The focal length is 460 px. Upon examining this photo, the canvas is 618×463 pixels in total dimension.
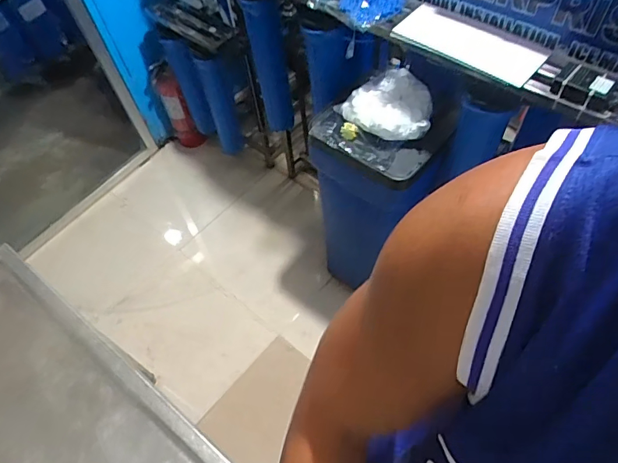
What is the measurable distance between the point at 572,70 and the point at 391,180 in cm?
43.2

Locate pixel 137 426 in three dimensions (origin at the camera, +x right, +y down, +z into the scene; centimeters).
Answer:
(-28.7, 32.7, 76.7)

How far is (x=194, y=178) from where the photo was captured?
230.6 centimetres

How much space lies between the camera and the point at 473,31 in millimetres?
925

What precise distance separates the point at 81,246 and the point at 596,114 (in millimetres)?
1705

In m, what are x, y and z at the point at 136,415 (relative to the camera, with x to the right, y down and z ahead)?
(-0.294, 0.312, 0.776)

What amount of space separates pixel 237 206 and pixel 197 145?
1.698 feet

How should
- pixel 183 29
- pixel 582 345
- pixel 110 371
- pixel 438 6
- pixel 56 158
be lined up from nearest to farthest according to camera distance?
pixel 582 345, pixel 110 371, pixel 438 6, pixel 183 29, pixel 56 158

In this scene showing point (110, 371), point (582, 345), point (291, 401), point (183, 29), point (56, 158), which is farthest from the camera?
point (56, 158)

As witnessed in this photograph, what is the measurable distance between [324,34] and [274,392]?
3.609 feet

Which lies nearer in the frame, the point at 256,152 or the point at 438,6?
the point at 438,6

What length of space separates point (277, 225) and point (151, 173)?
0.77m

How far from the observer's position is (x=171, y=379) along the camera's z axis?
1672mm

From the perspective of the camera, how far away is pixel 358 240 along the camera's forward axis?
149.2 centimetres

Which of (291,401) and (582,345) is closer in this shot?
(582,345)

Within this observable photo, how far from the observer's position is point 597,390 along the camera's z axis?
0.724 feet

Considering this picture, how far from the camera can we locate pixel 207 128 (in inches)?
85.44

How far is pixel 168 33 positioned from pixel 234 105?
0.44m

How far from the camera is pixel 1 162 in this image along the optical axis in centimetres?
217.0

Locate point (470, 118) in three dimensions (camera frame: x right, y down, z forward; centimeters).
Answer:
(34.1, -23.8, 96.7)

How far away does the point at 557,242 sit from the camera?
8.84 inches

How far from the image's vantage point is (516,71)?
100.3 cm

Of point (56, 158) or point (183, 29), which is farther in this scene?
point (56, 158)
